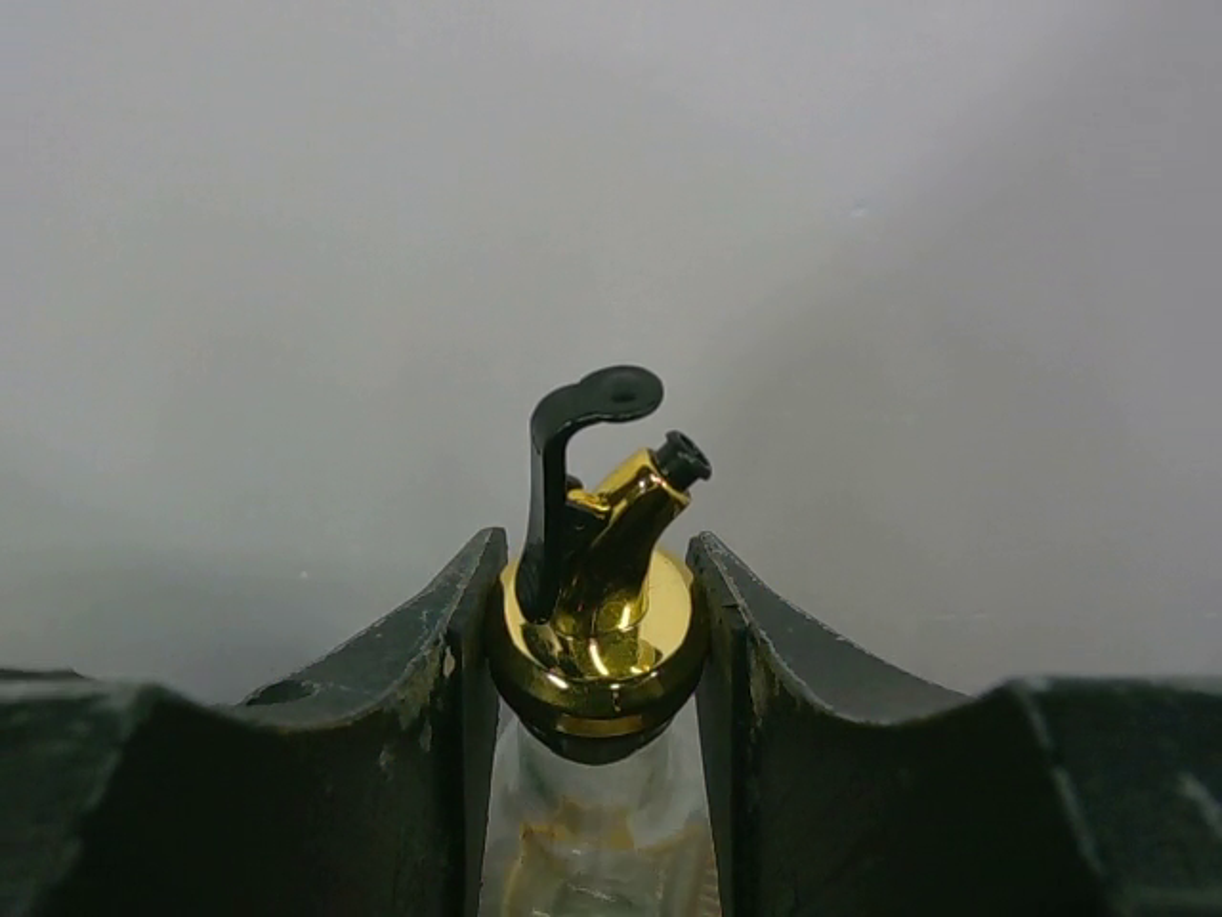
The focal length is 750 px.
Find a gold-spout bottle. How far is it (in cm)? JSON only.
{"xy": [596, 625], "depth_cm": 11.3}
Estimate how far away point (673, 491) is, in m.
0.104
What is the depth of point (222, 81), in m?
0.232
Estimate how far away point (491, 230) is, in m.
0.264
